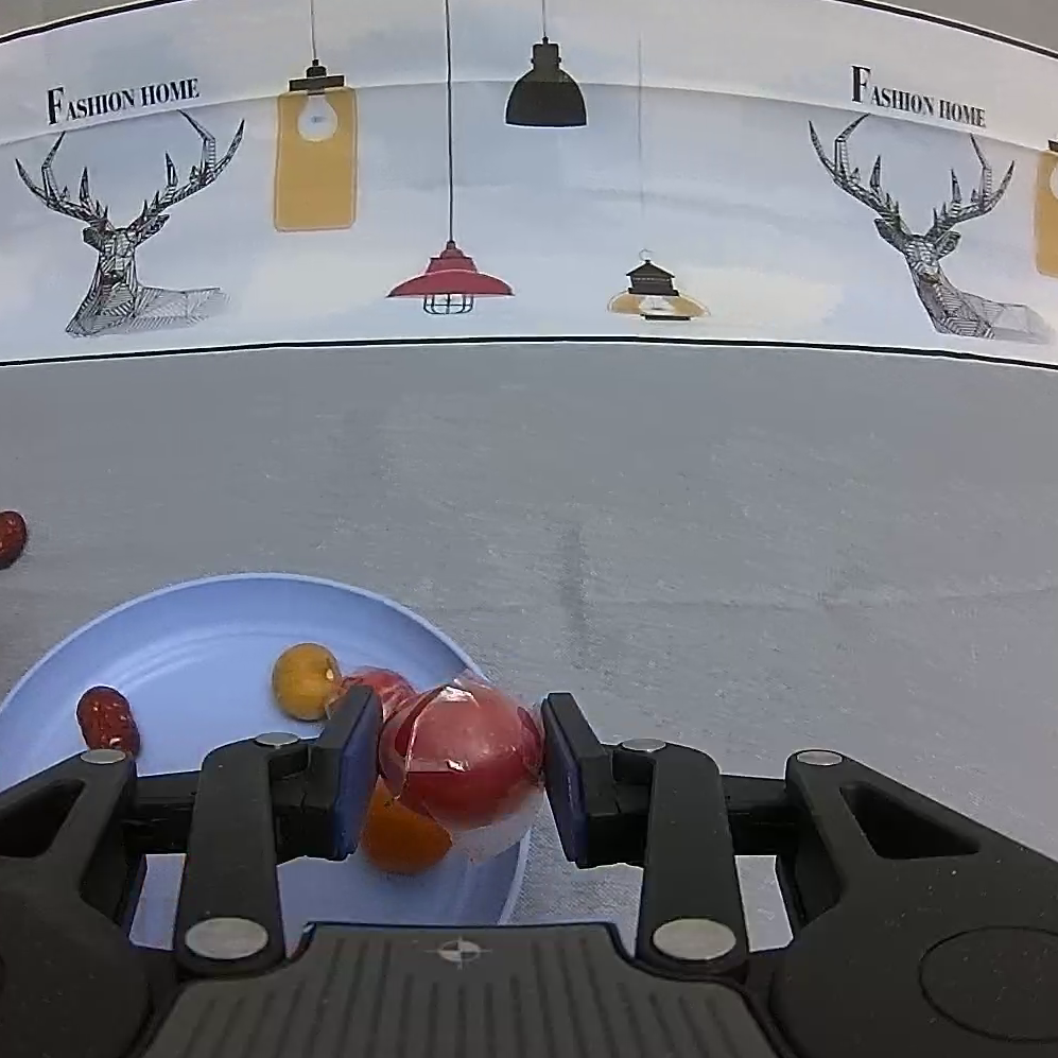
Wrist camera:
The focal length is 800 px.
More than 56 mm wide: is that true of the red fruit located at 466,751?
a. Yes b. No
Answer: b
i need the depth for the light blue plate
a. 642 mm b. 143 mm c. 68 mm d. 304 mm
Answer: d
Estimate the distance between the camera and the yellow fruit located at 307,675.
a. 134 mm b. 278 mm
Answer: b
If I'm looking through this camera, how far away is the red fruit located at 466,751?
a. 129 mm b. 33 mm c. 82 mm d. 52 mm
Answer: a
